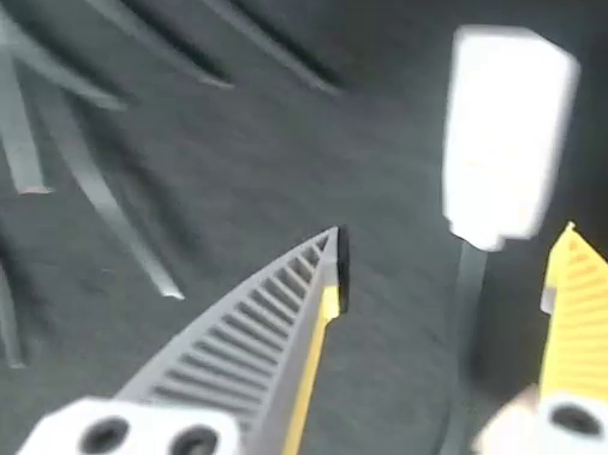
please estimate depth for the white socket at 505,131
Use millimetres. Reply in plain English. The white socket at 505,131 sits 162 mm from the camera.
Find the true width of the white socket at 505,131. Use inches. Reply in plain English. The width of the white socket at 505,131 is 1.4 in.
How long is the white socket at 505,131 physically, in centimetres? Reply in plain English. Lengthwise, the white socket at 505,131 comes in at around 6.9 cm.
